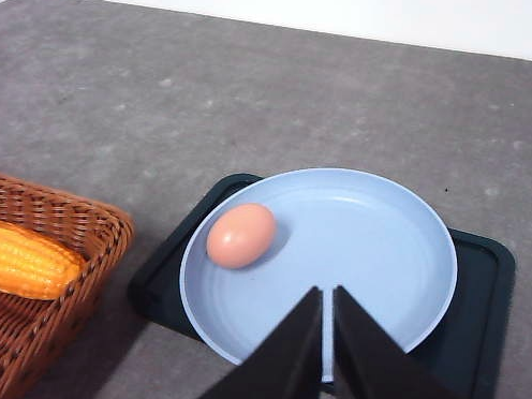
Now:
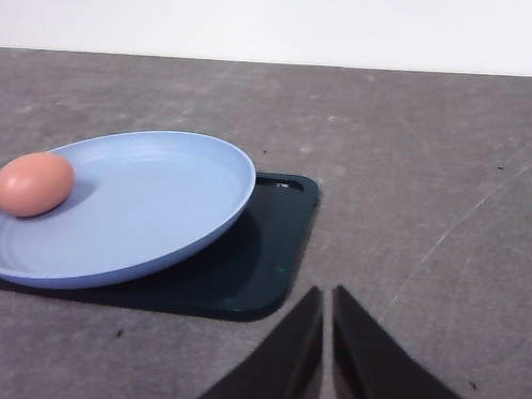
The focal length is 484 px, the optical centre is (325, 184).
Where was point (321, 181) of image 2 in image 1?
[513, 246]
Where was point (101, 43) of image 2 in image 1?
[267, 15]
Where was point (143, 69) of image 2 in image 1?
[309, 52]
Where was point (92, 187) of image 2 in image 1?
[288, 232]
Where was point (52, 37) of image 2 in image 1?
[220, 4]
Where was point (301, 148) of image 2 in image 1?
[487, 189]
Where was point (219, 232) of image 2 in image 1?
[426, 335]
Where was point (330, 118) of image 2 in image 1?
[516, 144]
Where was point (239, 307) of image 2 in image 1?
out of view
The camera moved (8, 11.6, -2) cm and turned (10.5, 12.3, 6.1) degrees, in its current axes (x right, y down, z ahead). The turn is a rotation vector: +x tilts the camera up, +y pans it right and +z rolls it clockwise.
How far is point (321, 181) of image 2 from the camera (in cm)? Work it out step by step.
Same point in image 1: (513, 246)
Lens distortion: small
Corrected for the turn = (513, 246) rotated by (-10.5, -12.3, -6.1) degrees = (415, 318)
Shift in y = 318 − 181 = 137 px
Pixels from centre = 318 − 184 = 134 px
Depth = (focal length × move down − pixels from centre × move ahead) ÷ shift = (484 × 11.6 − 134 × (-2)) ÷ 137 = (5614.4 − (-268)) ÷ 137 = 5882.4 ÷ 137 = 42.9 cm
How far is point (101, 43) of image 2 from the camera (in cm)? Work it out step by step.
Same point in image 1: (267, 15)
Lens distortion: small
Corrected for the turn = (267, 15) rotated by (-10.5, -12.3, -6.1) degrees = (149, 116)
Shift in y = 116 − 43 = 73 px
Pixels from centre = 116 − 184 = -68 px
Depth = (focal length × move down − pixels from centre × move ahead) ÷ shift = (484 × 11.6 − (-68) × (-2)) ÷ 73 = (5614.4 − 136) ÷ 73 = 5478.4 ÷ 73 = 75.0 cm
